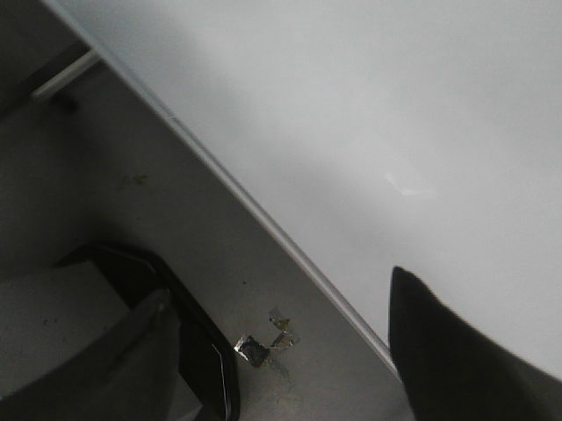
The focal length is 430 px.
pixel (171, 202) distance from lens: 110.5 centimetres
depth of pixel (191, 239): 108.5 centimetres
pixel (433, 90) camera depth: 27.4 centimetres
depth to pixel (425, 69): 27.2 centimetres
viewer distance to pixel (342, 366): 102.3 centimetres
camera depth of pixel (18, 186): 109.7 centimetres
